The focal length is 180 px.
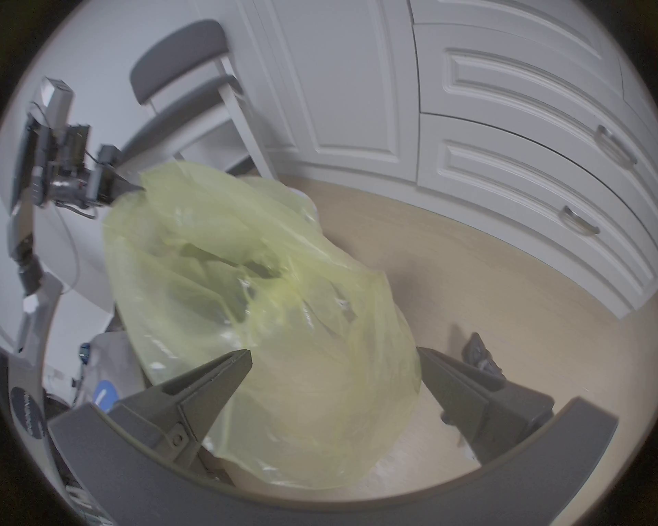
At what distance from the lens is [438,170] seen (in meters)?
0.35

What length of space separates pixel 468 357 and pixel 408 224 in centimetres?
35.6

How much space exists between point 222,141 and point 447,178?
1089 mm

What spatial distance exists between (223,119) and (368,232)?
17.57 inches

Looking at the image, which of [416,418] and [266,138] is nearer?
[416,418]

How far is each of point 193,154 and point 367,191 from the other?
3.051ft

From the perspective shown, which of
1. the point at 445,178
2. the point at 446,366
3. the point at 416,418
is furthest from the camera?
the point at 445,178

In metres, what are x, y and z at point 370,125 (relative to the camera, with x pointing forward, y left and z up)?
(0.370, -0.105, 0.346)

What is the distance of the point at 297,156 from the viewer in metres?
0.64

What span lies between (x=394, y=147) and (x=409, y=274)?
0.31m

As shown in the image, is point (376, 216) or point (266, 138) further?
point (266, 138)

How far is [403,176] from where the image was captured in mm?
429

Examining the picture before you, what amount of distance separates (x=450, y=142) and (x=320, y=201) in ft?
1.42

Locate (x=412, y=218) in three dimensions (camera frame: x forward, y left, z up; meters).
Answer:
(0.464, -0.234, 0.127)

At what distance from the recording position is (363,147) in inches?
17.34

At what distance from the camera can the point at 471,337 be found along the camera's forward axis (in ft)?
0.67

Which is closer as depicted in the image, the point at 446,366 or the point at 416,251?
the point at 446,366

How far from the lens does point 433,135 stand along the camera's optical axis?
0.29 m

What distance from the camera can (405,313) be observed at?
325mm

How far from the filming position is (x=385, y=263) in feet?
1.32

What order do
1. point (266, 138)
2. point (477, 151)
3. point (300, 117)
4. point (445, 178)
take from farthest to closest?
point (266, 138), point (300, 117), point (445, 178), point (477, 151)

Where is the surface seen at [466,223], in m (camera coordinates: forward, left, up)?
(0.400, -0.372, 0.108)

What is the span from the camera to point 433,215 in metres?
0.45
